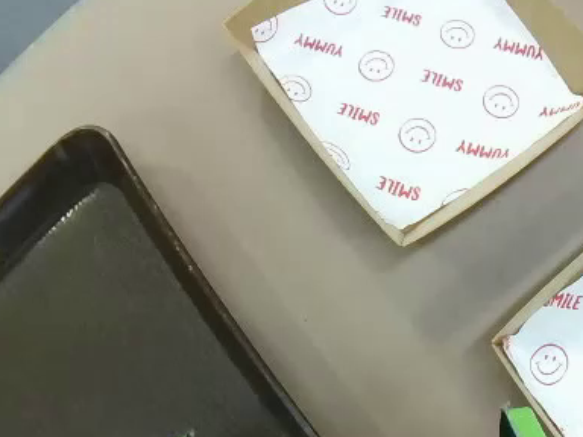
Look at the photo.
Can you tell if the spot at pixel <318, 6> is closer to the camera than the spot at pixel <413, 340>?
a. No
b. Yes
a
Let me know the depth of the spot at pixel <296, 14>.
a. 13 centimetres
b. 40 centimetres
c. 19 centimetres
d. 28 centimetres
d
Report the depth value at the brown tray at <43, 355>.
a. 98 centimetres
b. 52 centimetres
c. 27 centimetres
c
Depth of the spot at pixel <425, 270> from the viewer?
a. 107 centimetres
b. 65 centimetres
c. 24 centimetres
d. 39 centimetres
c
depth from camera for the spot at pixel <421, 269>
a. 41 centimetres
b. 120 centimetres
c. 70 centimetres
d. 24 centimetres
d
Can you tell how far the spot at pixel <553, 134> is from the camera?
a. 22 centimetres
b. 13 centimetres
a
